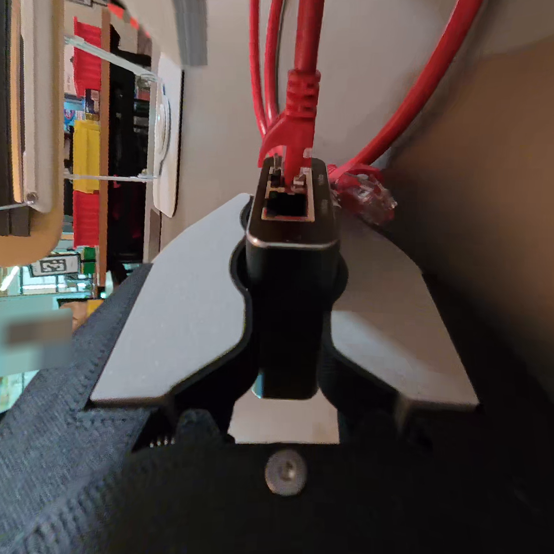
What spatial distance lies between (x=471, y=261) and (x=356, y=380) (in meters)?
0.052

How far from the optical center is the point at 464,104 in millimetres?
93

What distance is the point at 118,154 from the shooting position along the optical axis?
1.688 metres

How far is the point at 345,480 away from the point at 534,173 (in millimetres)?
79

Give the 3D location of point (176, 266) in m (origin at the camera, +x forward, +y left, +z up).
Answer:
(0.096, 0.027, 0.004)

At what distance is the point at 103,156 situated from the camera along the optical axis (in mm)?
1542

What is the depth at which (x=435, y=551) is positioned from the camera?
0.047 metres

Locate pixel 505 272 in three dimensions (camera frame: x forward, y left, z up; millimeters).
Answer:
(88, -59, 2)

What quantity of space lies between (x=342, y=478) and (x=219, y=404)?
31 mm

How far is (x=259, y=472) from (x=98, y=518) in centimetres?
2.1

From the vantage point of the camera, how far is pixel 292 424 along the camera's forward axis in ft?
0.638

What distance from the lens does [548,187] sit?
7.7 centimetres

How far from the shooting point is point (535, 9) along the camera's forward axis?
7.4cm

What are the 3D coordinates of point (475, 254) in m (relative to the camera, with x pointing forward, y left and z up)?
(0.095, -0.055, 0.007)

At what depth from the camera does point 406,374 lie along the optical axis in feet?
0.228

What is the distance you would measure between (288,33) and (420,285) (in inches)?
6.37

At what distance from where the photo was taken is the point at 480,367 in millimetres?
70
